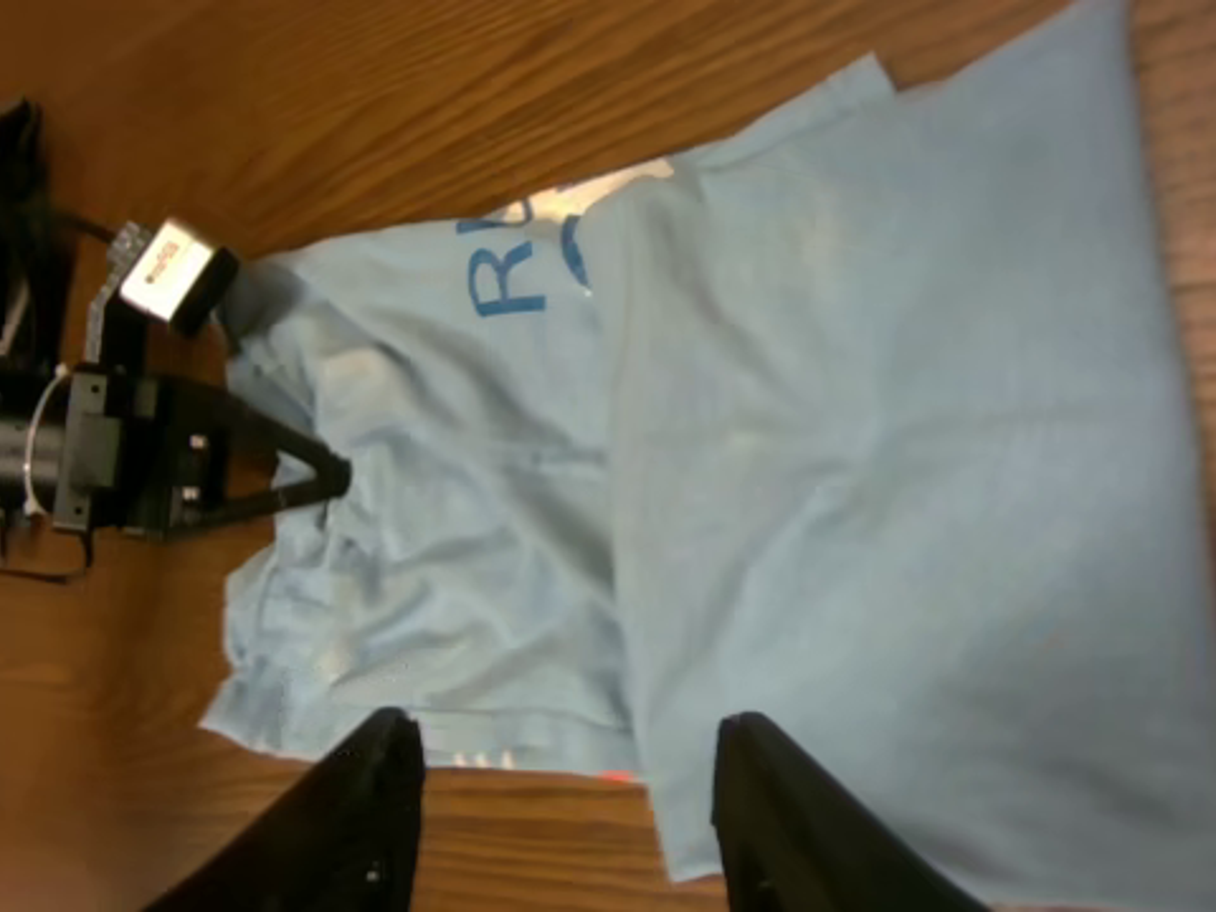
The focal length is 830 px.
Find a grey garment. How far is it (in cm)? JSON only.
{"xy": [913, 545], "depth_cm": 24.5}
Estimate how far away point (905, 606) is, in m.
0.246
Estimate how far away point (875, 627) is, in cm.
25.1
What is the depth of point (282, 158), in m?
0.410
